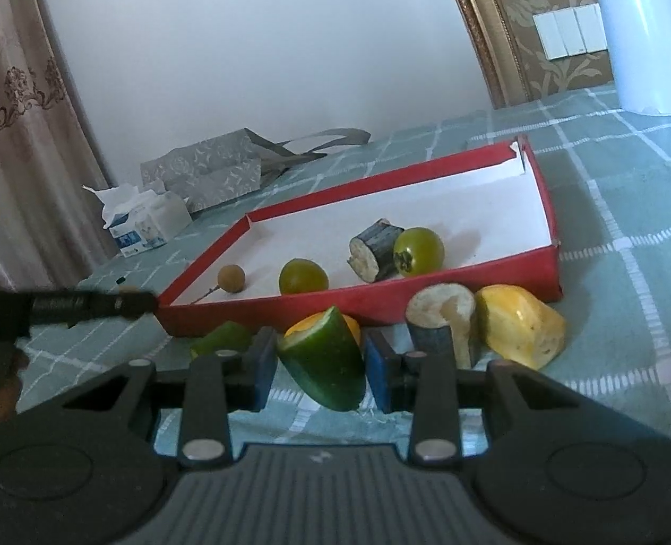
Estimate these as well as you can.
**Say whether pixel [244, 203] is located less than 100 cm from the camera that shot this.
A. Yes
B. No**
A. Yes

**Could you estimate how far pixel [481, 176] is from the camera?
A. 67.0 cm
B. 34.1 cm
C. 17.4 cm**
B. 34.1 cm

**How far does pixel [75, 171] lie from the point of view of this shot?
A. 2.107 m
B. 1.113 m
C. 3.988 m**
B. 1.113 m

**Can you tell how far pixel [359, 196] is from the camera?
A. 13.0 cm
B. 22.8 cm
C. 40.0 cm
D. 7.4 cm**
C. 40.0 cm

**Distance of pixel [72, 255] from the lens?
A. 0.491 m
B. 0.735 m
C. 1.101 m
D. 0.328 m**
C. 1.101 m

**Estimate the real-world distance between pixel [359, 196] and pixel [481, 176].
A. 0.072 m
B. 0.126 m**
B. 0.126 m

